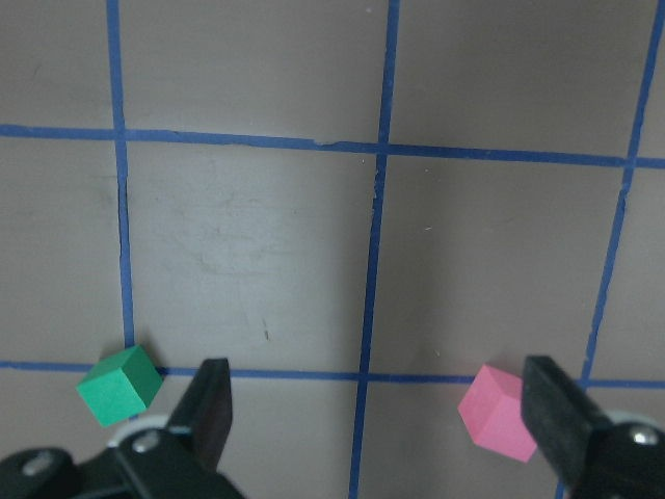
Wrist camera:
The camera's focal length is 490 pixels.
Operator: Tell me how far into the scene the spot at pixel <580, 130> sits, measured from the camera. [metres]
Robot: 0.454
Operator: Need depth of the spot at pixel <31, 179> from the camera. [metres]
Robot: 0.440
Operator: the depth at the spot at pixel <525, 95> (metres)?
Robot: 0.443
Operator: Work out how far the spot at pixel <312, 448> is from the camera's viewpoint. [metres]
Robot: 0.526
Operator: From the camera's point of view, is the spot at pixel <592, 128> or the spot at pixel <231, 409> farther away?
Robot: spot at pixel <592, 128>
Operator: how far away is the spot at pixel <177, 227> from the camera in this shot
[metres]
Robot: 0.458
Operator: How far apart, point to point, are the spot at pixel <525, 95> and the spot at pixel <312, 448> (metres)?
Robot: 0.417
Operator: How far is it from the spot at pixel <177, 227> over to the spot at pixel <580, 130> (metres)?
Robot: 0.389
